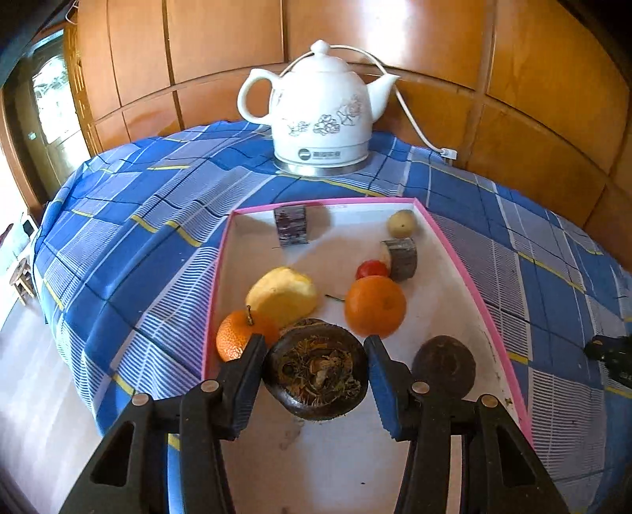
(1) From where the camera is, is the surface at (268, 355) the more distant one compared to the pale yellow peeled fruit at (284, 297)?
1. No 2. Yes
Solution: 1.
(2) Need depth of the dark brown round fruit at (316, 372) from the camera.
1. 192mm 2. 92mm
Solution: 2.
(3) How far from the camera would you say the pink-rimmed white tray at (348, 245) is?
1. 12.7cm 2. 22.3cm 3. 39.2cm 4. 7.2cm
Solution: 2.
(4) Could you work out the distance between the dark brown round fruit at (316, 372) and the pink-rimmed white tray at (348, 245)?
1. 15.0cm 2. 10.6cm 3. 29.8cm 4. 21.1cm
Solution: 1.
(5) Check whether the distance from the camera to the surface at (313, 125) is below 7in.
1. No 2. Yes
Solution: 1.
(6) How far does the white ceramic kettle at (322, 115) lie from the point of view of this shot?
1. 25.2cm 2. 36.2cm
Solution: 1.
